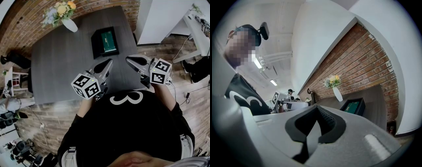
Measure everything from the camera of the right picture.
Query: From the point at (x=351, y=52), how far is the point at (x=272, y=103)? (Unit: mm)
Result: Estimated: 779 mm.
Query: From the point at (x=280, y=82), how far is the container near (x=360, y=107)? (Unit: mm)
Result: Estimated: 5087 mm.
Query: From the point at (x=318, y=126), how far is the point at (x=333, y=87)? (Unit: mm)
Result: Estimated: 437 mm.
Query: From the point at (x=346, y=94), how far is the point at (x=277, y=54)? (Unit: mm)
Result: Estimated: 2329 mm.
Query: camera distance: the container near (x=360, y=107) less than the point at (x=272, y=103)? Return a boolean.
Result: false
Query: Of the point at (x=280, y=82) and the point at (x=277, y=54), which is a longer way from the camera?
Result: The point at (x=280, y=82) is farther.
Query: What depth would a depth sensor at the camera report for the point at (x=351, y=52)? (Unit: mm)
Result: The point at (x=351, y=52) sits about 445 mm away.
